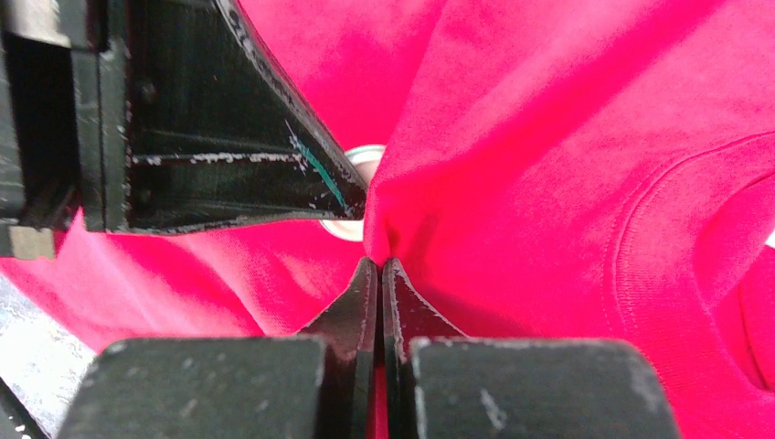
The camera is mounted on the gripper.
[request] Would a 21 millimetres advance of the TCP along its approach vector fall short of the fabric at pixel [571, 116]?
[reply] Yep.
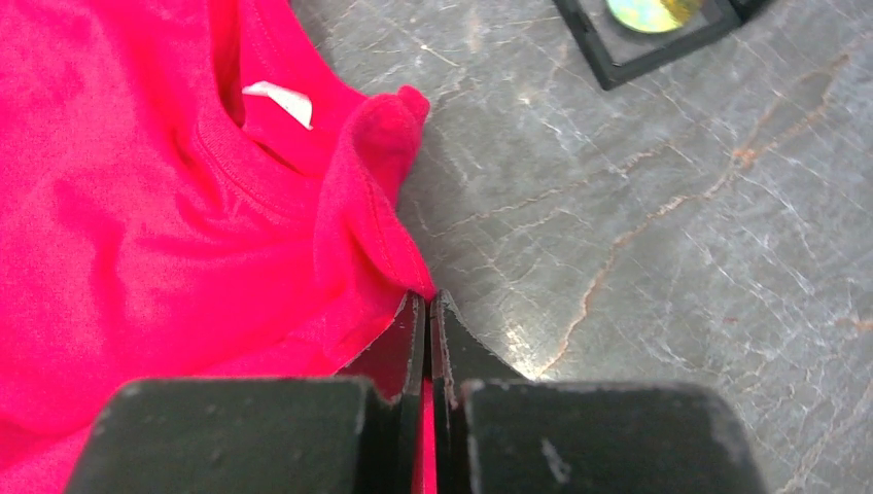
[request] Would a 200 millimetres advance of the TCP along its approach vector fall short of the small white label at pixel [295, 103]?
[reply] Nope.
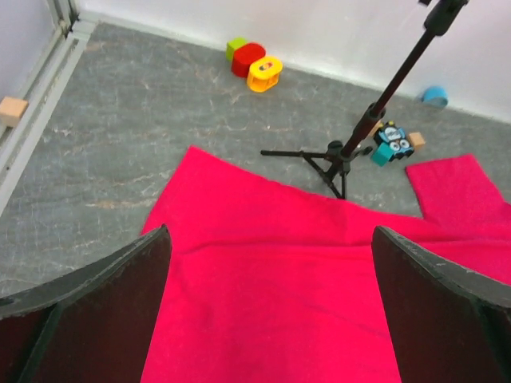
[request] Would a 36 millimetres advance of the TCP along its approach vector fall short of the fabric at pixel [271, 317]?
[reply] Yep.
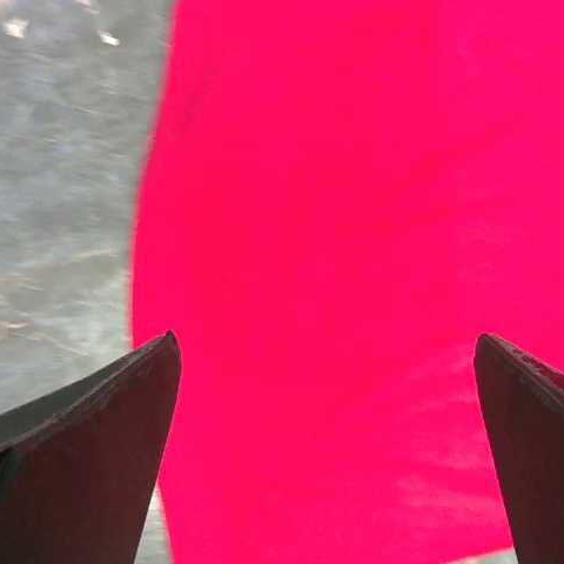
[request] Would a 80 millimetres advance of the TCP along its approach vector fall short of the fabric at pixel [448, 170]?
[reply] Yep.
